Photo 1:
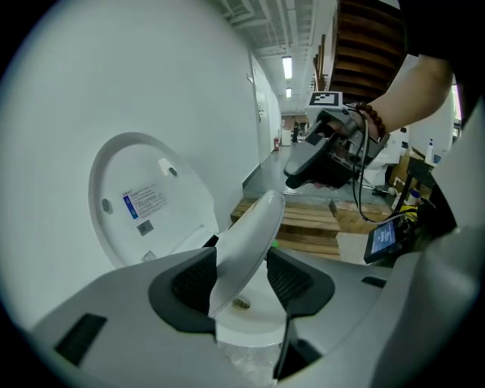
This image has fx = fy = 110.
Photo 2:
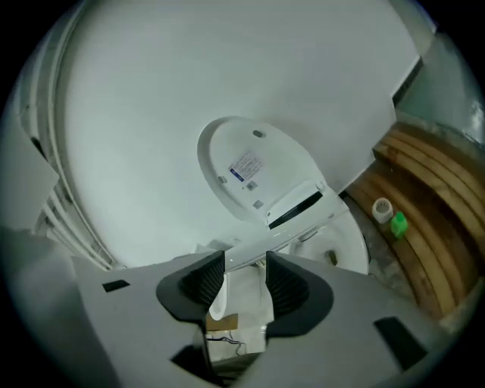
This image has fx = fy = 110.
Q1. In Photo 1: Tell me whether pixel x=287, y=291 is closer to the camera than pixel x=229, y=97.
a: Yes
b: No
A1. a

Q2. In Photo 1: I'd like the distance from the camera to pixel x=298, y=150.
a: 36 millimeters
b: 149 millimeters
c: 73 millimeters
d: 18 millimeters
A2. b

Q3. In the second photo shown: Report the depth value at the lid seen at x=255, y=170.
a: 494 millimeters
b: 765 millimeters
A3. a

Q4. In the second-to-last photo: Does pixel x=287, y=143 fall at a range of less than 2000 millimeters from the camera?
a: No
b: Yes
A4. a

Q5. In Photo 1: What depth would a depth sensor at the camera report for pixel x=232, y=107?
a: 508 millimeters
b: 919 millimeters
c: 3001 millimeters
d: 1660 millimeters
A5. b

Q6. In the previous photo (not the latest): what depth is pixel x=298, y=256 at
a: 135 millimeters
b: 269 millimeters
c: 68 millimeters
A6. c

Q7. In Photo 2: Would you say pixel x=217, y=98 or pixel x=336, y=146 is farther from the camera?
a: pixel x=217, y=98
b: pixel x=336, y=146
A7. b

